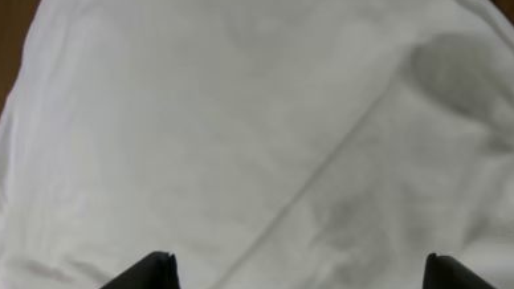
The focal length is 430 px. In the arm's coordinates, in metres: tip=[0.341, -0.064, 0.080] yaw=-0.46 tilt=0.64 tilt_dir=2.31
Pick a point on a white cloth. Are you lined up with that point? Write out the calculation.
White cloth: at (292, 118)
Where the gripper would land if lowered straight down: (435, 165)
Error right in the picture ≈ -0.071 m
Error up in the picture ≈ 0.010 m
Picture right, in the arm's axes = (cos(yaw), sin(yaw)) = (cos(-0.46), sin(-0.46)) = (0.896, -0.444)
Picture up, in the arm's axes = (-sin(yaw), cos(yaw)) = (0.444, 0.896)
Move = error right × picture right + error up × picture up = -0.071 × (0.896, -0.444) + 0.010 × (0.444, 0.896) = (-0.059, 0.040) m
Target = tip + move = (0.341, -0.064) + (-0.059, 0.040) = (0.282, -0.024) m
Length of the move = √((-0.059)² + 0.040²) = 0.071 m
Lined up (within 0.02 m)? 0.071 ≥ 0.02, so no
